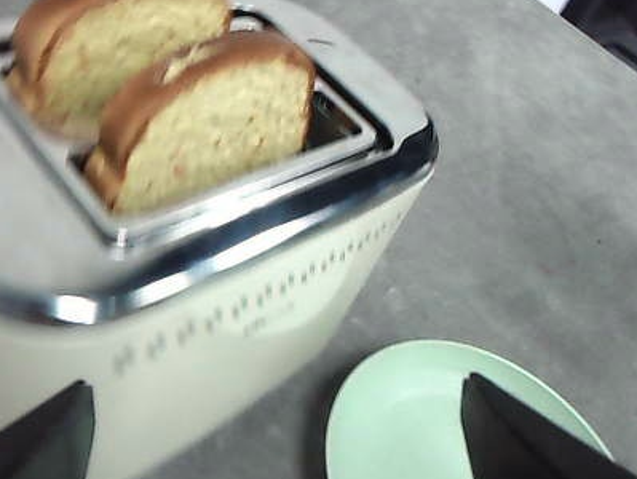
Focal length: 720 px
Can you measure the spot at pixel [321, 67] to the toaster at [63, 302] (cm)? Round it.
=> Around 20 cm, point to point.
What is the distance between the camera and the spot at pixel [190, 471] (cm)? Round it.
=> Roughly 40 cm.
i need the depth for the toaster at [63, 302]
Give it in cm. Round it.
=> Depth: 23 cm.
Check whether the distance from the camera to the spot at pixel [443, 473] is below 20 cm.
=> No.
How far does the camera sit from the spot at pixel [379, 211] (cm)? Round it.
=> About 33 cm.
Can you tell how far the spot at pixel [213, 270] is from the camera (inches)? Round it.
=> That's 10 in.
